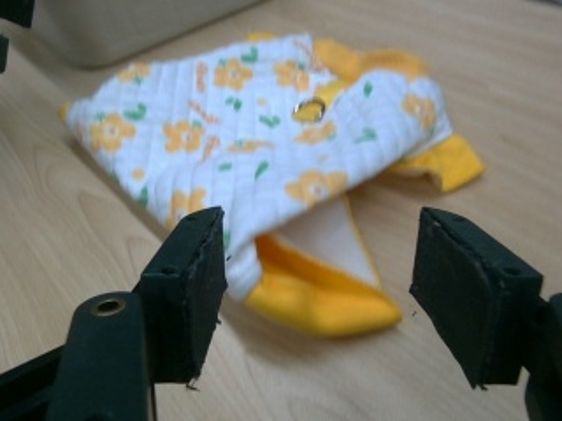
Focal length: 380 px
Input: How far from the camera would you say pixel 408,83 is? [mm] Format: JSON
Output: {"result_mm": 239}
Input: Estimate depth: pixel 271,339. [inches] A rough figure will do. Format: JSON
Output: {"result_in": 7}
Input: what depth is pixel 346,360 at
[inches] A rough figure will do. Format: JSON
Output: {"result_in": 7}
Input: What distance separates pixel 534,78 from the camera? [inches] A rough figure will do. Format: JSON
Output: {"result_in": 12}
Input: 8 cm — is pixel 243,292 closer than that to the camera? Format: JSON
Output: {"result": false}
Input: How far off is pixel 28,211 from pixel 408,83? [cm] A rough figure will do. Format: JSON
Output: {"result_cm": 25}
